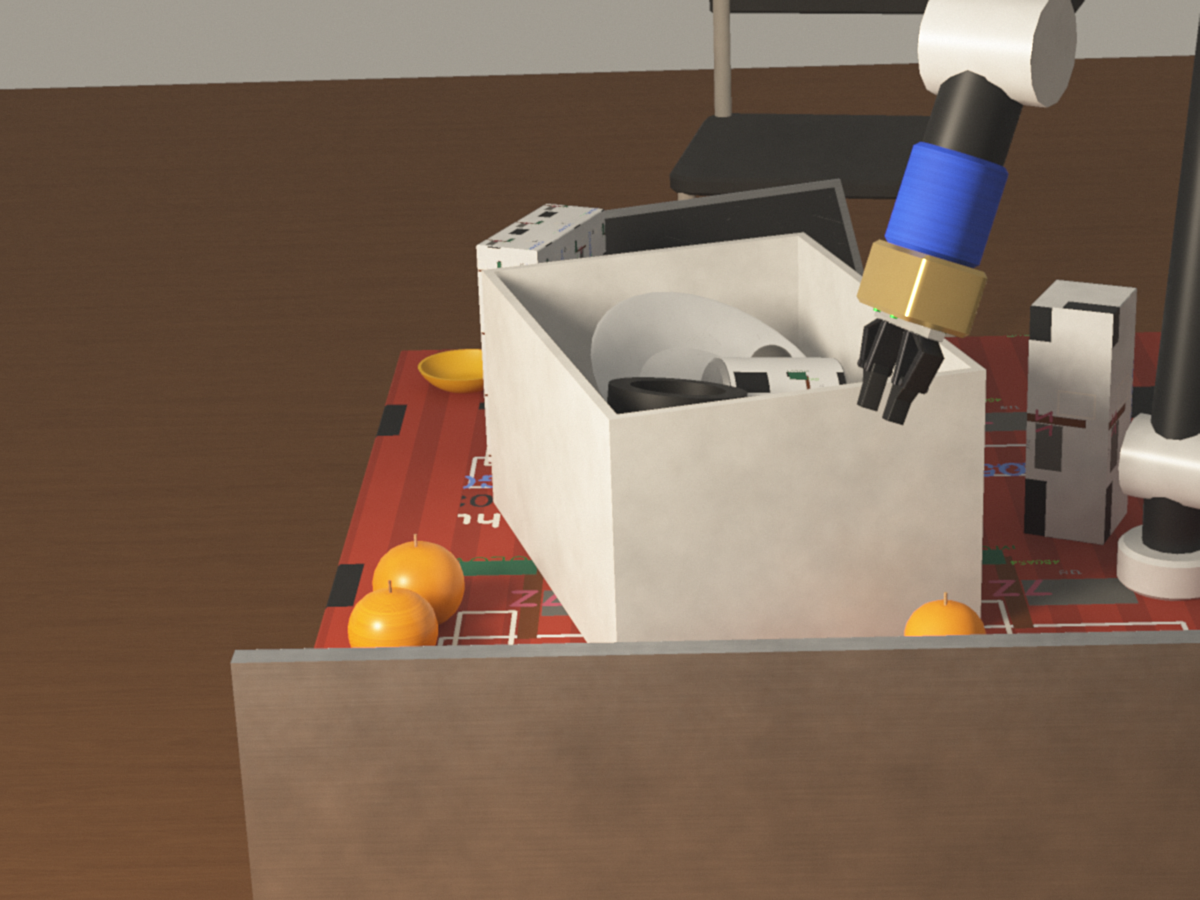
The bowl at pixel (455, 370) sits 2.6m from the camera.
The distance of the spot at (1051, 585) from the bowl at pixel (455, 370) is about 0.8m.
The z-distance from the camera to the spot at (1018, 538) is 2.2m.
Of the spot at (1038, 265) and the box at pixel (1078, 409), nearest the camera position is the box at pixel (1078, 409).
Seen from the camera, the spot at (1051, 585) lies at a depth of 2.1m.
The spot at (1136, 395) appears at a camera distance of 2.5m.
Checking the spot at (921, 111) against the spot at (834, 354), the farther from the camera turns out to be the spot at (921, 111).
